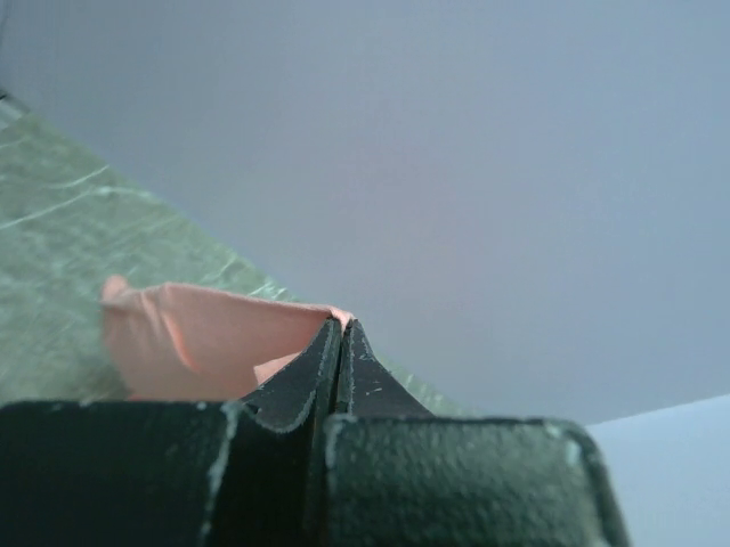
depth from camera for the spot at pixel [139, 230]
Answer in meters. 0.65 meters
Depth of the spot at pixel [467, 217] from the viewer, in meters? 0.63 meters
Please give distance of the spot at pixel [499, 158] from the spot at pixel [123, 97]. Answer in meters. 0.50 meters
What is the depth value of the spot at pixel [33, 26], in meters? 0.54 meters
Please determine how far apart the spot at pixel [94, 90] and the spot at pixel [33, 26] are. Answer in meters. 0.09 meters
What's the z-distance of the spot at pixel [500, 211] from the camera, in meters? 0.61 meters
